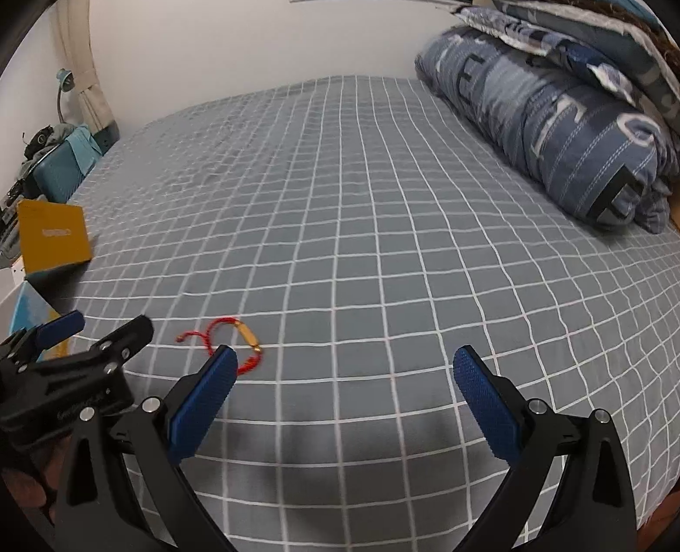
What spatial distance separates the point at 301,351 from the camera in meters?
0.239

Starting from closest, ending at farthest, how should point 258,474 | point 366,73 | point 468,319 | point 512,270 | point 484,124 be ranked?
1. point 258,474
2. point 468,319
3. point 512,270
4. point 484,124
5. point 366,73

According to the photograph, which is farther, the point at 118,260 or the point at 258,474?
the point at 118,260

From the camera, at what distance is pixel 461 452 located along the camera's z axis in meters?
0.166

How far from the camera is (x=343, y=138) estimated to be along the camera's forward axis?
579mm

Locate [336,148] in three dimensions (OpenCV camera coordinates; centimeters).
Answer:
(-1.0, -28.2, 54.6)

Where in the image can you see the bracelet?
[232,339]

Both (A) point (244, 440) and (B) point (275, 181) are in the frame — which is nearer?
(A) point (244, 440)

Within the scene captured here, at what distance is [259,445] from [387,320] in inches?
6.52

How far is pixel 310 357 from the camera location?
23.5 cm

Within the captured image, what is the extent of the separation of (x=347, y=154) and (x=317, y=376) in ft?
1.489

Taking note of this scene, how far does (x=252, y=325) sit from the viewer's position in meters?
0.260

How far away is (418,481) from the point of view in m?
0.156

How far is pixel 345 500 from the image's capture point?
0.151 m

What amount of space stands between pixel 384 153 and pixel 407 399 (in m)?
0.474

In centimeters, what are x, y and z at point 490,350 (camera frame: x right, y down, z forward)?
(14.1, 7.1, 21.7)

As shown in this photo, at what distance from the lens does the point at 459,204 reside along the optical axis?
374 millimetres

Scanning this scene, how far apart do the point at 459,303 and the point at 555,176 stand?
332 millimetres
